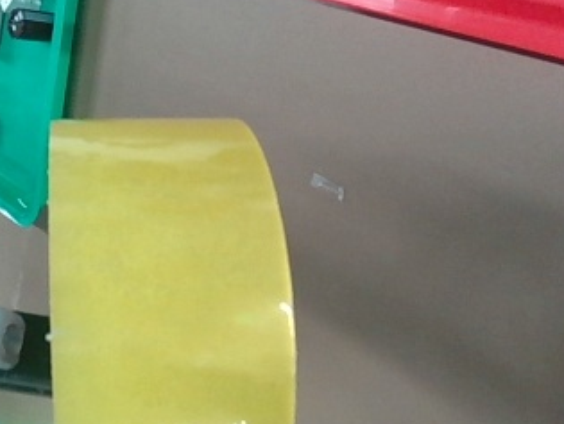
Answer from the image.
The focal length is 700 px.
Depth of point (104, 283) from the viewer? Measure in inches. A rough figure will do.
Around 5 inches.
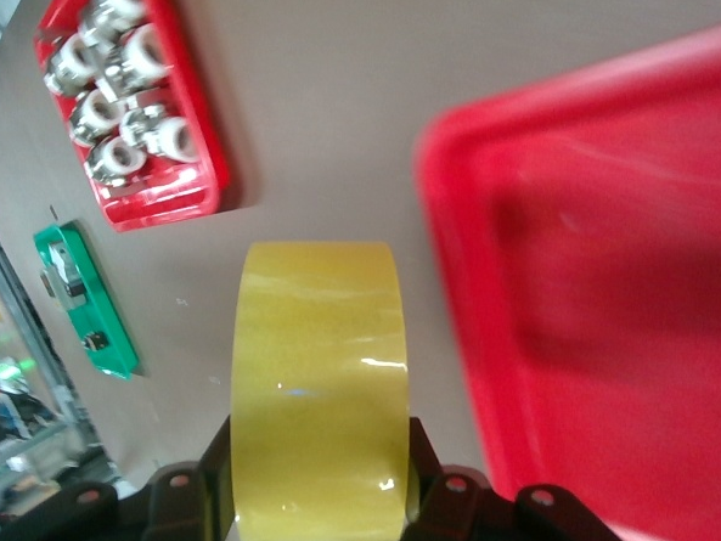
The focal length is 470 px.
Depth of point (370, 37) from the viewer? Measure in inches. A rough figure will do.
Around 12 inches.
